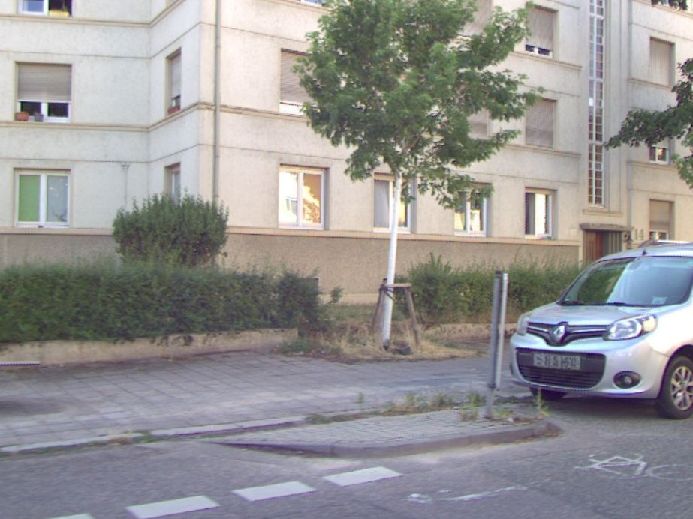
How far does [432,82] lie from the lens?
10662 mm

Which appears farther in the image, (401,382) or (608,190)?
(608,190)

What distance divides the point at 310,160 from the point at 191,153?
3514 millimetres

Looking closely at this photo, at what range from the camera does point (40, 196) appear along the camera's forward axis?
2120 centimetres

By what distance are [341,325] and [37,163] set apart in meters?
12.9

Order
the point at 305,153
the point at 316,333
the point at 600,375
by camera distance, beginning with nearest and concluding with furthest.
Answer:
the point at 600,375
the point at 316,333
the point at 305,153

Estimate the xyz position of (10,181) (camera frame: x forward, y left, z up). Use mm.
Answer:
(20906, 9834, 2193)

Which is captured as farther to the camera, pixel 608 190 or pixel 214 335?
pixel 608 190

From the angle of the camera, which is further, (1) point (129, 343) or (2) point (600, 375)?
(1) point (129, 343)

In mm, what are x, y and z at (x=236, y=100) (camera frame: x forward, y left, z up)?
(19198, 2912, 4027)

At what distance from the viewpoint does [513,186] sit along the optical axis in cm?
2521

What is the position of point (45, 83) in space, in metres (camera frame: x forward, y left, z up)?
(21.17, 8.93, 5.00)

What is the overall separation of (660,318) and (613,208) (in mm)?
22047

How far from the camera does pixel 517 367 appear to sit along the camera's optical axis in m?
8.17

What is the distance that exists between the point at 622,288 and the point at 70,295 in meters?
7.32

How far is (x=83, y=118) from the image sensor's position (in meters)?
21.2

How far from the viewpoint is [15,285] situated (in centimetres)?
938

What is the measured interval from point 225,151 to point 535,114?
39.9ft

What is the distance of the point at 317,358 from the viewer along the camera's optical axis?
1042cm

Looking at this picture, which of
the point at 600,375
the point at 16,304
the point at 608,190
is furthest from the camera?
the point at 608,190

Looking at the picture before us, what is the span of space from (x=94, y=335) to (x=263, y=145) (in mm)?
10426

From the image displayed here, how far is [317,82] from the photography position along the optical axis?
11.3 metres

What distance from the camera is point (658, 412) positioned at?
756 cm
